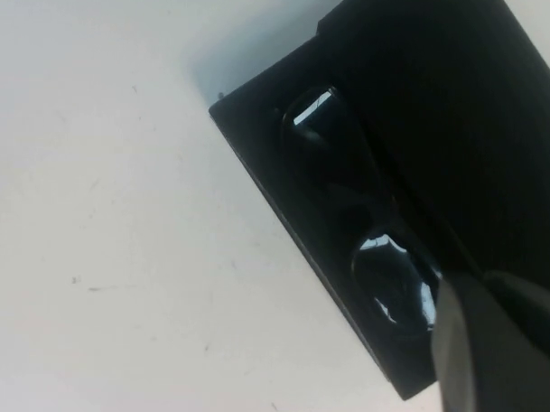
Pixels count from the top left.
[request] what is distance of pixel column 126, row 314 to the camera
Give it in cm. Answer in JSON.
[reply] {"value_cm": 29.3}
[request] Distance of pixel column 18, row 219 from the lens (cm)? Answer in JSON.
[reply] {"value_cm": 29.7}
[request] What's the depth to pixel column 38, row 23 (cm)? Answer in JSON.
[reply] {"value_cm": 30.9}
[request] Estimate how far from the lens pixel column 183, row 269 is. Give it in cm. Answer in JSON.
[reply] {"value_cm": 29.5}
[request] Depth of pixel column 51, row 74 from the viewer (cm)? Answer in JSON.
[reply] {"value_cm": 30.5}
